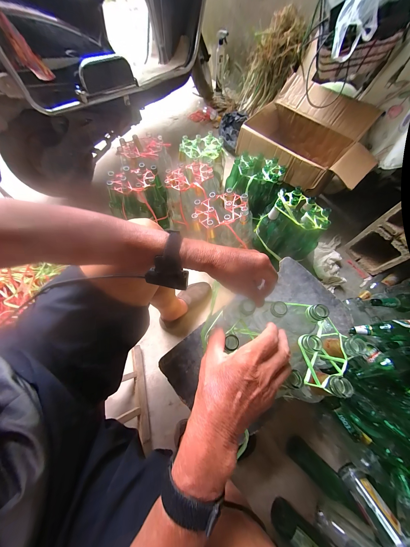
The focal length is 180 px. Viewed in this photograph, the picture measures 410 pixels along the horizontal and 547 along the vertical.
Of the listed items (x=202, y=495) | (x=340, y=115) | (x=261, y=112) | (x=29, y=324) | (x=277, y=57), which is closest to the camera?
(x=202, y=495)

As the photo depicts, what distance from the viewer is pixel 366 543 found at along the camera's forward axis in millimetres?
477

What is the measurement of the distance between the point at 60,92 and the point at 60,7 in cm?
24.6

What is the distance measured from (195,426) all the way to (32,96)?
1.169 m

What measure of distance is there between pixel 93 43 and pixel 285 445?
67.76 inches

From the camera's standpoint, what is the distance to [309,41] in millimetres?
946

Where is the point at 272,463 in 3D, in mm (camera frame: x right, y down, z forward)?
(220, 622, 584)

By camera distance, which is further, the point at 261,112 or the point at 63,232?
the point at 261,112

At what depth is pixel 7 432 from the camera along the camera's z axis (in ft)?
0.767

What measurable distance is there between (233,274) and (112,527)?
388 millimetres

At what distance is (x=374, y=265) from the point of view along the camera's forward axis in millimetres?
834

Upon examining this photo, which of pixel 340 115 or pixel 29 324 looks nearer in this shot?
pixel 29 324

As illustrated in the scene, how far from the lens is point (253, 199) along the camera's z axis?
2.648 feet

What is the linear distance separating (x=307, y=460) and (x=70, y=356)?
2.567 feet

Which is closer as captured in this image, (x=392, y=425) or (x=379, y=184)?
(x=392, y=425)

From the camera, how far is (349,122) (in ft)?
2.586

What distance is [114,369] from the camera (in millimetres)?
371

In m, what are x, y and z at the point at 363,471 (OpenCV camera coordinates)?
(0.485, 0.603, 0.545)

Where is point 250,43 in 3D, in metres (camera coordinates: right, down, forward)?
(0.301, -1.533, 1.192)

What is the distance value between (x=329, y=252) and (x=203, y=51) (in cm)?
163.3

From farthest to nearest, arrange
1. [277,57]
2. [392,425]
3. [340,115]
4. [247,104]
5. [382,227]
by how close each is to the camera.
1. [247,104]
2. [277,57]
3. [340,115]
4. [382,227]
5. [392,425]

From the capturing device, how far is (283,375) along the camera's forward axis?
239 mm

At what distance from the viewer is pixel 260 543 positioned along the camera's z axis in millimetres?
217
